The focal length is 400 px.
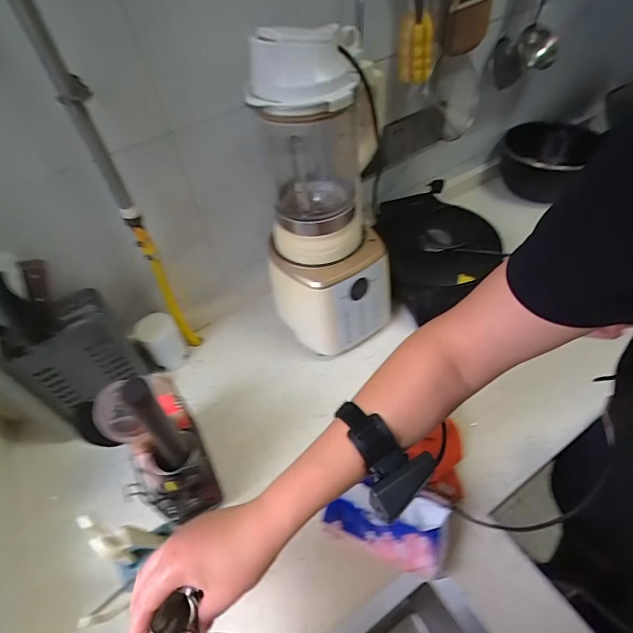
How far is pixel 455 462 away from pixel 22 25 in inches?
29.61

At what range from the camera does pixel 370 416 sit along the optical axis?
15.17 inches

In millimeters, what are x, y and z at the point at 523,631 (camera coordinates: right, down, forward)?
(250, 380, 479)

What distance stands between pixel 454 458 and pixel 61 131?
2.311 ft

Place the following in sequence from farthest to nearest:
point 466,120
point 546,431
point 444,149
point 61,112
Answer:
point 444,149
point 466,120
point 546,431
point 61,112

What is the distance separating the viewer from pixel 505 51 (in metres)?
0.848

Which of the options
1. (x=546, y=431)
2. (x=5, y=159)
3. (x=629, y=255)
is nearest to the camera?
(x=629, y=255)

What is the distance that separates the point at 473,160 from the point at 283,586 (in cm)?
103.7

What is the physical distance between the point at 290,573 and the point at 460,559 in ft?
0.760

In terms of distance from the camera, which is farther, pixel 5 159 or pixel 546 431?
pixel 546 431

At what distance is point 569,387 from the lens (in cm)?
66.1

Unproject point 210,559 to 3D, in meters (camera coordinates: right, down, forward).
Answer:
(-0.089, 0.205, 0.334)

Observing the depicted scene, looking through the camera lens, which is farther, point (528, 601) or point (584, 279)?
point (528, 601)

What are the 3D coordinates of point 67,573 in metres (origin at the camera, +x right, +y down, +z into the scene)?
(-0.347, 0.360, 0.554)

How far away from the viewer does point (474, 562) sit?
53.5 cm

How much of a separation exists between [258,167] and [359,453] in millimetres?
482

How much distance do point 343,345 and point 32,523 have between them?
1.821 feet

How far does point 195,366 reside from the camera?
0.780 m

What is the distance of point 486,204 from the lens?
1.030m

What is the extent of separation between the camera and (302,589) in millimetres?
531

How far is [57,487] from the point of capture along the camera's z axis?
0.639m

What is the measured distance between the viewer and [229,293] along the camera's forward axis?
842 millimetres

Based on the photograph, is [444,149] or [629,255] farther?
[444,149]
